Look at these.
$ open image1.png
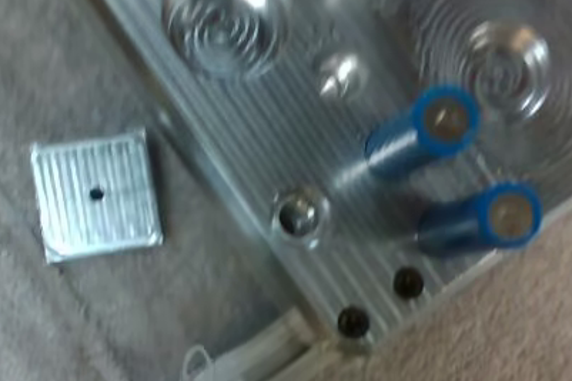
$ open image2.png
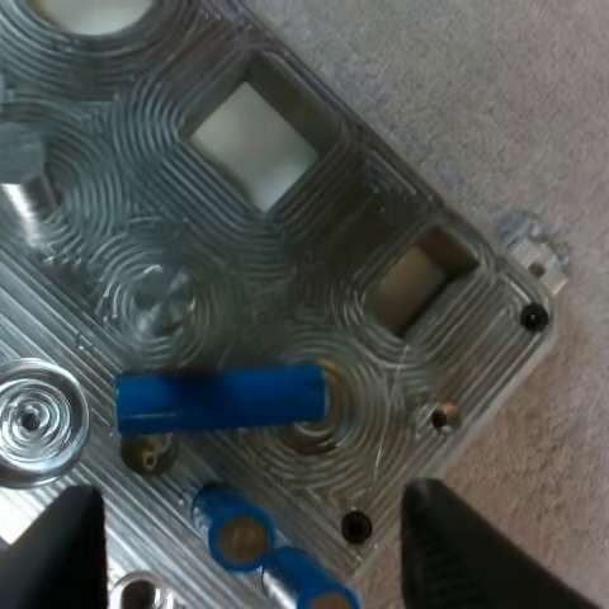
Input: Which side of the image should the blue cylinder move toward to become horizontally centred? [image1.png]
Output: Left
